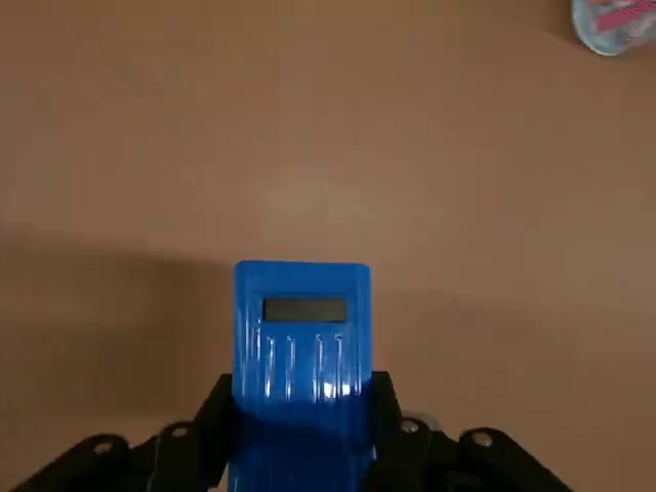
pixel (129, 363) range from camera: 29.0 cm
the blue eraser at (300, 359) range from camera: 13.6 cm
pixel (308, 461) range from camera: 13.4 cm
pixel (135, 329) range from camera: 29.0 cm
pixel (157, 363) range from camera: 29.5 cm
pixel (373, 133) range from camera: 33.0 cm
